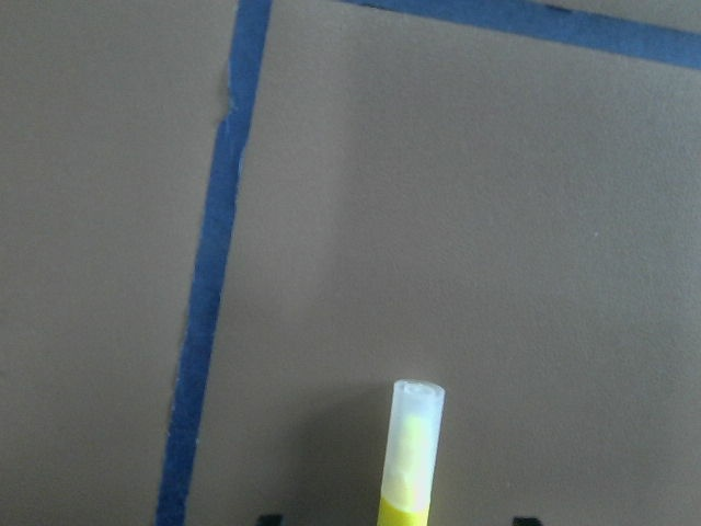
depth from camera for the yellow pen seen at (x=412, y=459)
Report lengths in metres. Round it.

0.16 metres.

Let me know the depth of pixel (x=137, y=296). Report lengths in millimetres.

161 millimetres.

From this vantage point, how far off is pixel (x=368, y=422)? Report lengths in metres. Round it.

0.16 metres.

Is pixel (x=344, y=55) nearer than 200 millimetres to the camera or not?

Yes.

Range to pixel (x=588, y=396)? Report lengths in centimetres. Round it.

16 centimetres.

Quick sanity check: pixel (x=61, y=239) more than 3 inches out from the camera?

Yes.

